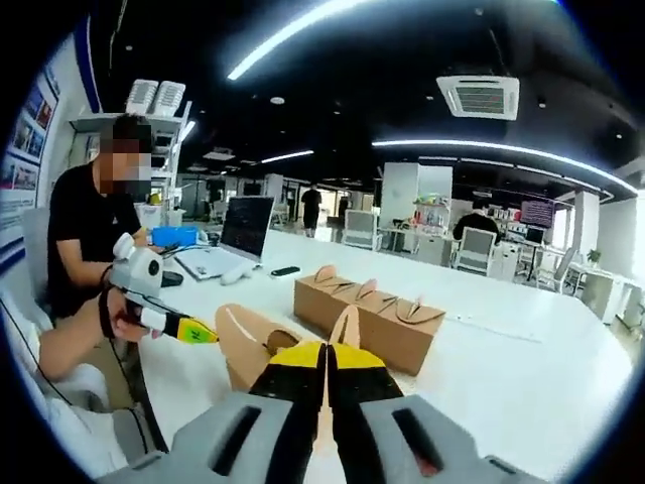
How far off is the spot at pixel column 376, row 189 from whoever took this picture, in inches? Around 206.7 in
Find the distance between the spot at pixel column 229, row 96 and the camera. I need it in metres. Around 2.468 m
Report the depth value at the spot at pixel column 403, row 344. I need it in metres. Around 0.276 m
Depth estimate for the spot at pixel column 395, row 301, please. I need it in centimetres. Around 34.8 cm
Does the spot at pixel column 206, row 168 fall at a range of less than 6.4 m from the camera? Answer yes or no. Yes
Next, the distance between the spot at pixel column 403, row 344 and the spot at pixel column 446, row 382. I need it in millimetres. Around 104 mm
